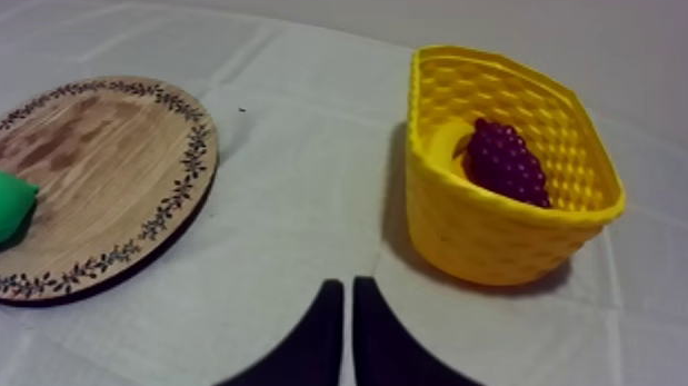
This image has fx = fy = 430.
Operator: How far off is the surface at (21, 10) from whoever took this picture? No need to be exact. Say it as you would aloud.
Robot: six hundred one millimetres
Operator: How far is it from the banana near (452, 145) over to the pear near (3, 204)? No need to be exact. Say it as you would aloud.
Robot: four hundred ten millimetres
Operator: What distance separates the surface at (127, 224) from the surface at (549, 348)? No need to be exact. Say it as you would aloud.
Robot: three hundred forty-six millimetres
